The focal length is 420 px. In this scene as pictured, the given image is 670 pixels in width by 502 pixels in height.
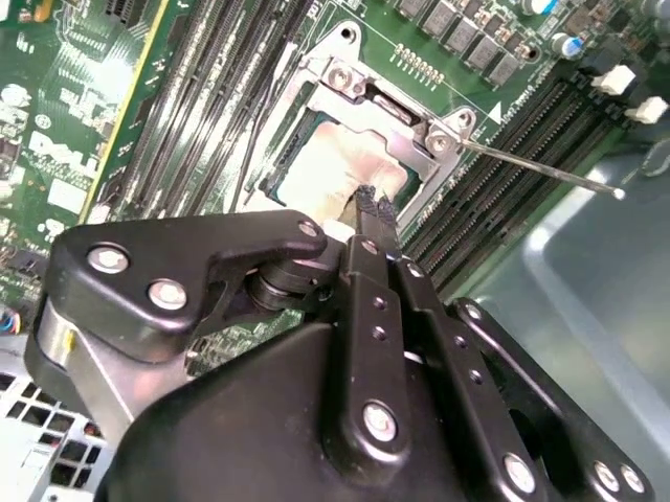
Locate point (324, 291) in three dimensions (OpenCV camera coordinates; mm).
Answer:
(-3, 12, 115)

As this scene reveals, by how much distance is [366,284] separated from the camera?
0.10 metres

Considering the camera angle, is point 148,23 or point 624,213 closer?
point 148,23

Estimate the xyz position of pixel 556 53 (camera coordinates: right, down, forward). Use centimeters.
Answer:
(8.3, -7.2, 15.2)

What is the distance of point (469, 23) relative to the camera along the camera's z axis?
0.461 feet

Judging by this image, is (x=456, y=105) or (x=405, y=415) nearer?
(x=405, y=415)

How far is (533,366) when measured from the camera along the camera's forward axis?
0.345 feet

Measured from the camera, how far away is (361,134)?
0.524 ft

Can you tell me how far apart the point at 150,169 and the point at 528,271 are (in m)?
0.17

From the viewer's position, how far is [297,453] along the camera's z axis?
0.196 feet

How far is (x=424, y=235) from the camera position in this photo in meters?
0.19

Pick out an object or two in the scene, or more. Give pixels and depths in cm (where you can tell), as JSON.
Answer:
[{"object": "thin wire locking lever", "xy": [535, 167]}, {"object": "cpu", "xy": [332, 167], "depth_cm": 16.6}]

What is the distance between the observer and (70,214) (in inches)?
7.07

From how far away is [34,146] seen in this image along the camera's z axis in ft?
0.53

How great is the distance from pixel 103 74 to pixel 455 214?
0.15 meters

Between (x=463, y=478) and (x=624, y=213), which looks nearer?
(x=463, y=478)
